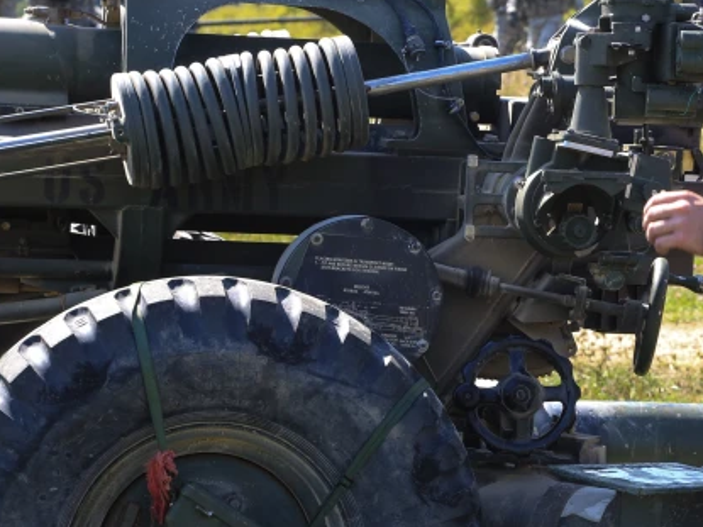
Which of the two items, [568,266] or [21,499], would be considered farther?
[568,266]

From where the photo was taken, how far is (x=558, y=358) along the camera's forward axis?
5.02m

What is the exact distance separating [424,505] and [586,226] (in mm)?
1003

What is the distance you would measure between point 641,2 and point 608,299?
3.18 feet

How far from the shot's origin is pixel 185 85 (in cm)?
454

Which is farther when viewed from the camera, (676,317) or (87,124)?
(676,317)

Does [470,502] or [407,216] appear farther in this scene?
[407,216]

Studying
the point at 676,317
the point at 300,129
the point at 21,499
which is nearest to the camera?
the point at 21,499

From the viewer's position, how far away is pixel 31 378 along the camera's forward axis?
3935 mm

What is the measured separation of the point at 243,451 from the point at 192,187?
46.5 inches

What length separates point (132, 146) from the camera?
4.51 meters

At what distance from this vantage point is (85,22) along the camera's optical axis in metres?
5.98

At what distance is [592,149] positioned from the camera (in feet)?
14.9

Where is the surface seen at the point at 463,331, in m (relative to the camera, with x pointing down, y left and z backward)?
(0.20, -0.33, -5.04)

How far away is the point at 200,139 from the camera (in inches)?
179

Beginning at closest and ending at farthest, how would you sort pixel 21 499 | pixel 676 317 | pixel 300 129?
pixel 21 499, pixel 300 129, pixel 676 317

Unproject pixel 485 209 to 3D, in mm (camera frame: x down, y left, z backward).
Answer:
(-157, -389, -4981)

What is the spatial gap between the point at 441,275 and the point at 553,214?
44 centimetres

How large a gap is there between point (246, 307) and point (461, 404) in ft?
3.56

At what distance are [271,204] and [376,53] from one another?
2.49ft

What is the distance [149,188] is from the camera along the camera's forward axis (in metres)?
4.81

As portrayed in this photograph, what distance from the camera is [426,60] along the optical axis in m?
5.20

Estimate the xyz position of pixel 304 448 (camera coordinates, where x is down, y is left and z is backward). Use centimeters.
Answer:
(43, 11, -406)
